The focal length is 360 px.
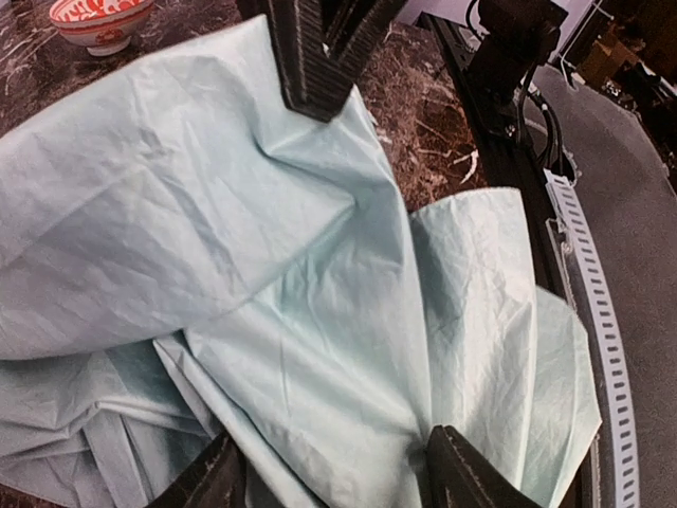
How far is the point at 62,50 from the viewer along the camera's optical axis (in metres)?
0.280

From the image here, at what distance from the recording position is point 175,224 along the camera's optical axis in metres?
0.073

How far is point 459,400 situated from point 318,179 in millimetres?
73

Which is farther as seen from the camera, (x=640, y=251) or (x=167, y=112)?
(x=640, y=251)

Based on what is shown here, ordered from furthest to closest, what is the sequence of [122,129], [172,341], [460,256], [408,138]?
[408,138] > [460,256] > [172,341] > [122,129]

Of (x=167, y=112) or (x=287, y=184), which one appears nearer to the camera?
(x=167, y=112)

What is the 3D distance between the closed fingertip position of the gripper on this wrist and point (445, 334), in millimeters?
45

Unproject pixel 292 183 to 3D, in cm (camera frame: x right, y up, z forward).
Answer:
(-0.9, 1.8, 8.9)

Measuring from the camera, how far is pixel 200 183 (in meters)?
0.074

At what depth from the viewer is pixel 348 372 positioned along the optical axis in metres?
0.091

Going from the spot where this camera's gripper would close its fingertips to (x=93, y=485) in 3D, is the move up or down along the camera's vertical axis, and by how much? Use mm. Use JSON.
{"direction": "down", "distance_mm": 52}

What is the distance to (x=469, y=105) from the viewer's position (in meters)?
0.357

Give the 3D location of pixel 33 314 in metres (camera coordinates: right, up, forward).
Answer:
(-0.072, -0.014, 0.067)

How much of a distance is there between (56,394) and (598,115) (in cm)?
74.1

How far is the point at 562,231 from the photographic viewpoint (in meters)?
0.287

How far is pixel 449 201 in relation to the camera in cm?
11.4

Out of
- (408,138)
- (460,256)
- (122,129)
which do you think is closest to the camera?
(122,129)

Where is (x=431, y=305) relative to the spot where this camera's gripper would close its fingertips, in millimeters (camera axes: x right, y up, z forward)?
(28, 39, 14)

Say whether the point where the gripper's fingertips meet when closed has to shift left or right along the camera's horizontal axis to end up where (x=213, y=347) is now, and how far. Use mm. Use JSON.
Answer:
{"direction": "left", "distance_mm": 32}

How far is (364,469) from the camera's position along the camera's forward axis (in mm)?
80

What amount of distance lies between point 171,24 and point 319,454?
43.7cm

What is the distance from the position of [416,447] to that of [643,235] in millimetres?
457

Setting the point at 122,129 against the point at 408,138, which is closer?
the point at 122,129

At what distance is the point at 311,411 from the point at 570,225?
33.0 cm

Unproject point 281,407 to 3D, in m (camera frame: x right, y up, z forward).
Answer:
(-0.012, -0.037, 0.083)

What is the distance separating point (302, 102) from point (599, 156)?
0.507m

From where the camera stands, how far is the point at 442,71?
38.8 cm
